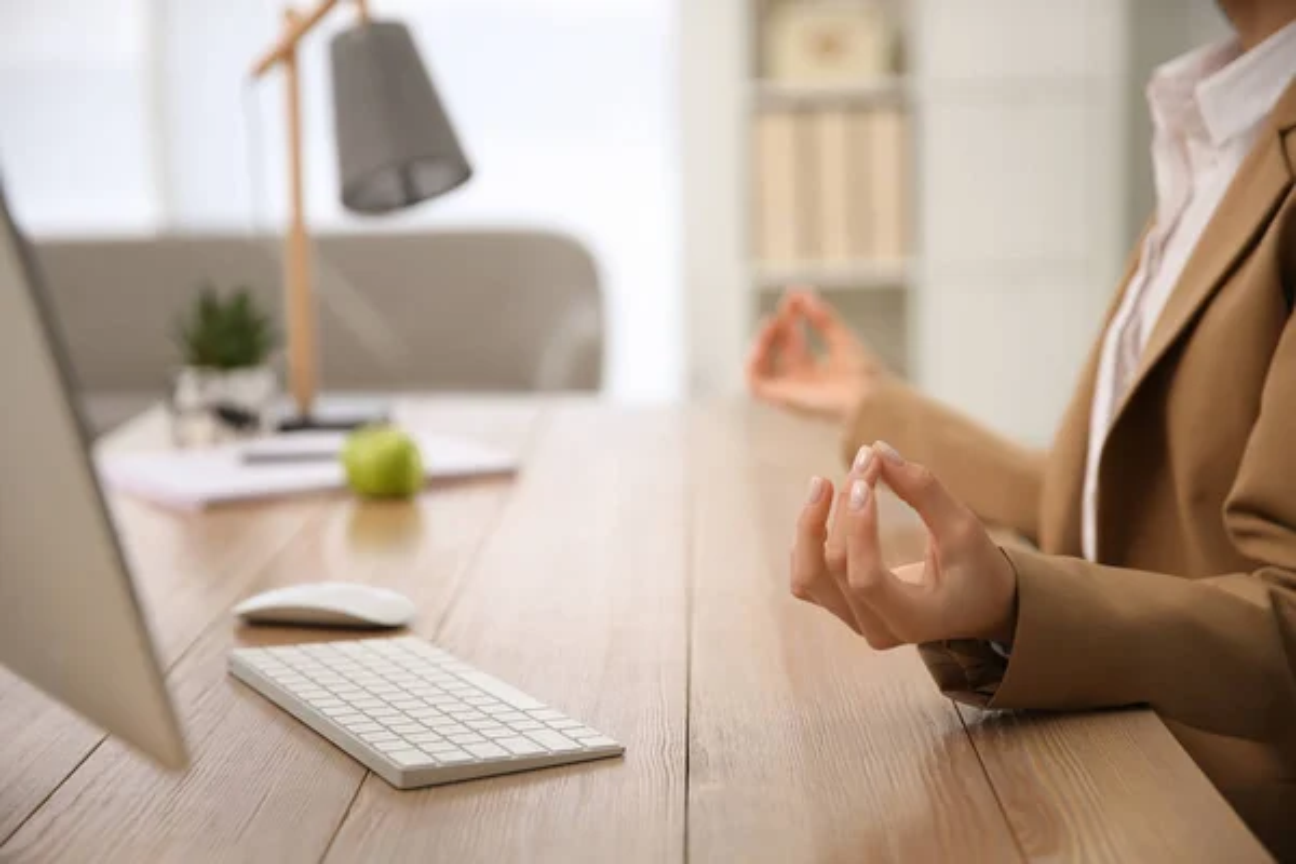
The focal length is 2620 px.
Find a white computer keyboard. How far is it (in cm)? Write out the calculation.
Position in the image: (415, 711)
Edges: (230, 664), (618, 754)
Span in the image = √((618 − 230)² + (754 − 664)²) = 398 px
Actual span ≈ 22.4 cm
Distance from the camera = focal length × actual span ÷ span in the image = 2620 × 22.4 ÷ 398 = 147.5 cm
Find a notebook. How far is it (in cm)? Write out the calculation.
Position in the image: (275, 467)
Edges: (102, 476), (508, 454)
Span in the image = √((508 − 102)² + (476 − 454)²) = 407 px
Actual span ≈ 34.4 cm
Distance from the camera = focal length × actual span ÷ span in the image = 2620 × 34.4 ÷ 407 = 221.4 cm
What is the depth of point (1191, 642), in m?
1.449
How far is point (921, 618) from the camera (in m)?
1.410
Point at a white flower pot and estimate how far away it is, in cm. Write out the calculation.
Position in the image: (221, 405)
Edges: (171, 413), (277, 394)
Span in the image = √((277 − 171)² + (413 − 394)²) = 108 px
Actual span ≈ 9.8 cm
Distance from the camera = focal length × actual span ÷ span in the image = 2620 × 9.8 ÷ 108 = 237.7 cm
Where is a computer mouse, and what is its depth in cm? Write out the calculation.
Position in the image: (327, 605)
Edges: (234, 608), (413, 605)
Span in the image = √((413 − 234)² + (608 − 605)²) = 179 px
Actual span ≈ 11.4 cm
Distance from the camera = focal length × actual span ÷ span in the image = 2620 × 11.4 ÷ 179 = 166.9 cm
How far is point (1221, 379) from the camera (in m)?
1.561
